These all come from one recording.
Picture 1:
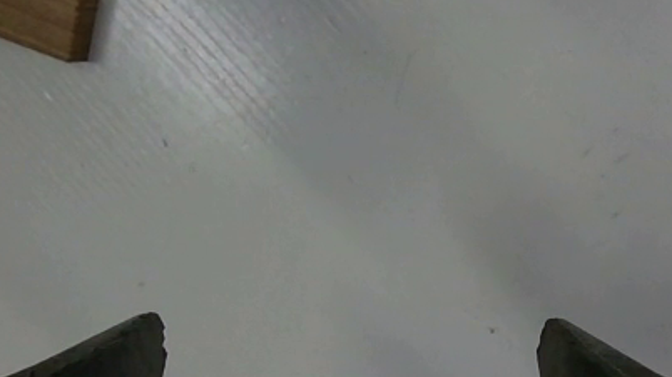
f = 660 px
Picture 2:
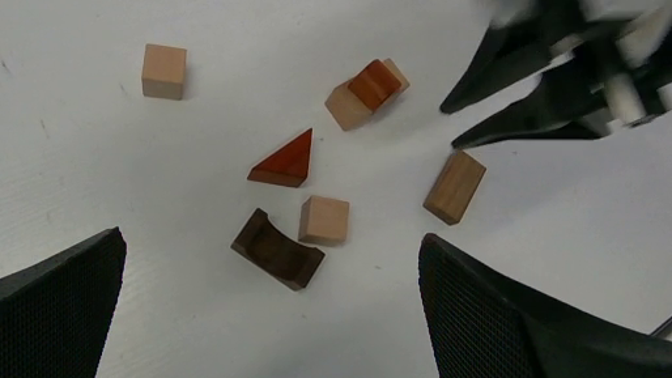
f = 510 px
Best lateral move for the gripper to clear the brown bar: left.
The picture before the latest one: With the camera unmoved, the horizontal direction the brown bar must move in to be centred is right.
